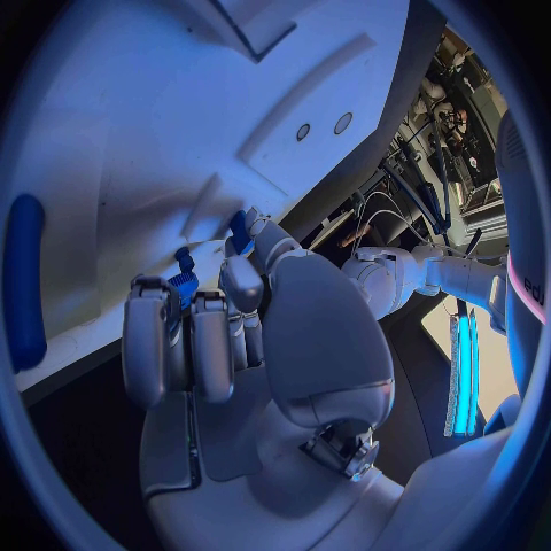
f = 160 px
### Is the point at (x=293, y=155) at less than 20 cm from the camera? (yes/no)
Yes

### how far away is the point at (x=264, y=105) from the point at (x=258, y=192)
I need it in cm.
6.7 cm

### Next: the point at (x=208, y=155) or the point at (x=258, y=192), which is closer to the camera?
The point at (x=208, y=155)

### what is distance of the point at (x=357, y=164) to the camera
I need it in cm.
26.1 cm

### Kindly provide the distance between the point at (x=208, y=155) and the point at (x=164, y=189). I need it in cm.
2.8 cm

